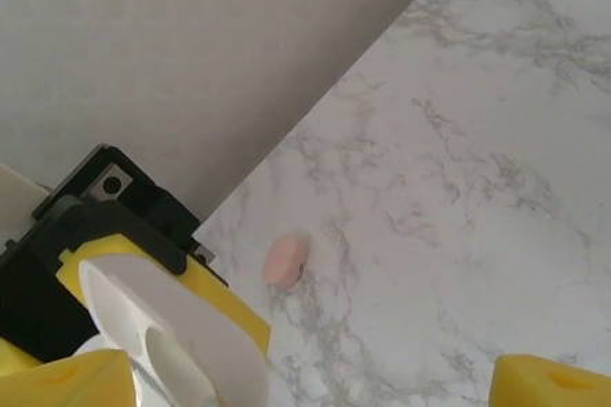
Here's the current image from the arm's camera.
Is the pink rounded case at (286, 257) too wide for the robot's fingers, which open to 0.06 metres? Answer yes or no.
no

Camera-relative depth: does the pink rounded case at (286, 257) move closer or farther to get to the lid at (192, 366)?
closer

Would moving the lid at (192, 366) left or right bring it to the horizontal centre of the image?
right

